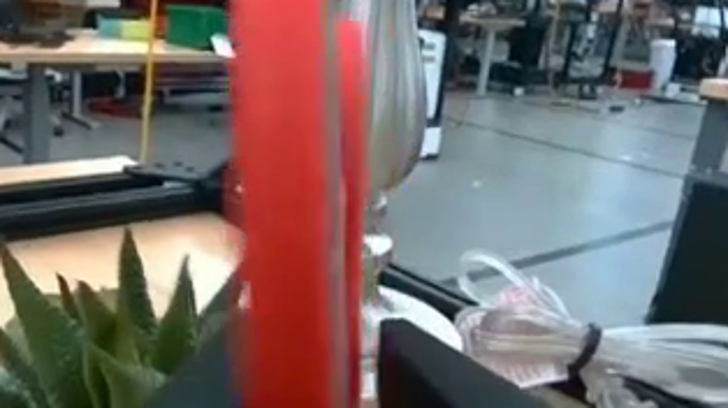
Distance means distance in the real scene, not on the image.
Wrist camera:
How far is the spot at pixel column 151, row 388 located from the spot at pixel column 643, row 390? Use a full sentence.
From the spot at pixel column 151, row 388 to the spot at pixel column 643, row 390 it is 282 millimetres.
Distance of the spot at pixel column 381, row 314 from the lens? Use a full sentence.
The distance between the camera and the spot at pixel column 381, row 314 comes out to 356 millimetres.
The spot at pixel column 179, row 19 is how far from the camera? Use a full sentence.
Along the camera's viewing axis, the spot at pixel column 179, row 19 is 2491 millimetres out.
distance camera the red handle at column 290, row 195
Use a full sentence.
The depth of the red handle at column 290, row 195 is 69 millimetres.
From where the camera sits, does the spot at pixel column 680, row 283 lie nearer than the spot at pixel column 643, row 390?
no
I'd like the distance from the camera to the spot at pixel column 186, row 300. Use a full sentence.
By my estimate, the spot at pixel column 186, row 300 is 190 millimetres from the camera.
